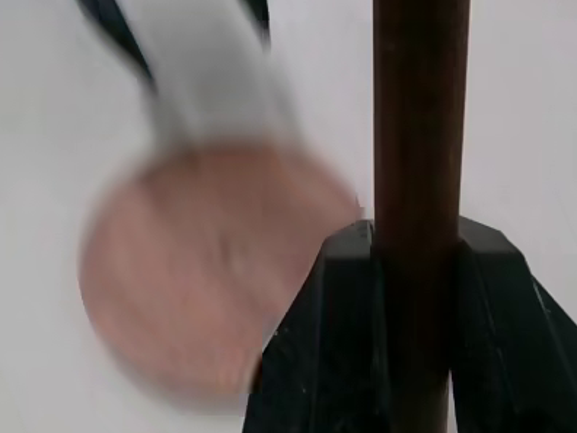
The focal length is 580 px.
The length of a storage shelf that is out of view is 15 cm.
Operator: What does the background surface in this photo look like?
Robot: The background is a plain, whitish surface.
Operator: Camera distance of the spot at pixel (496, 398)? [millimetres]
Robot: ~61 millimetres
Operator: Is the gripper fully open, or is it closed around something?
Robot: The gripper appears to be closed around a dark brown rod.
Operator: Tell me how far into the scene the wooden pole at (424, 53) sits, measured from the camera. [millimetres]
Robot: ~70 millimetres
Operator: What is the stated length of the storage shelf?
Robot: 15 cm
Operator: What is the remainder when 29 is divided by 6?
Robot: The remainder is 5.
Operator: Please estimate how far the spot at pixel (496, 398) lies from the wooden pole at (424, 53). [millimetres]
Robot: ~42 millimetres
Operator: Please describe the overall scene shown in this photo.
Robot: A dark brown, rod-like object extends down from the top of the view and passes between the black fingers of a gripper. To the left is a blurred, round, pinkish-brown object, with a pale grey band and dark edges above it. The background is plain and whitish.
